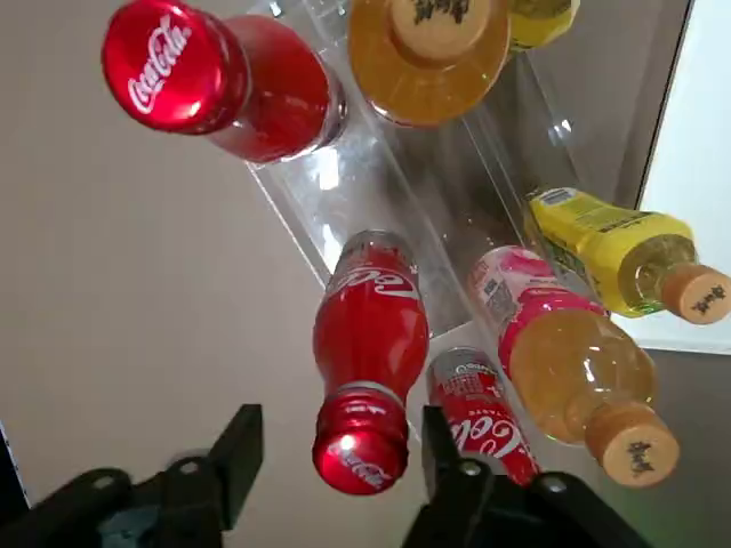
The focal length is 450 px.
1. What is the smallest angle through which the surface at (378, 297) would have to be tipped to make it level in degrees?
73
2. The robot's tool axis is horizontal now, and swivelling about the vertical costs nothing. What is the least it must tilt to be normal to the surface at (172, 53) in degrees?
85
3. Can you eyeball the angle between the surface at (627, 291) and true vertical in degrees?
34
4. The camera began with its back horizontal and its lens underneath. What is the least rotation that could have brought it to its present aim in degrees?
18
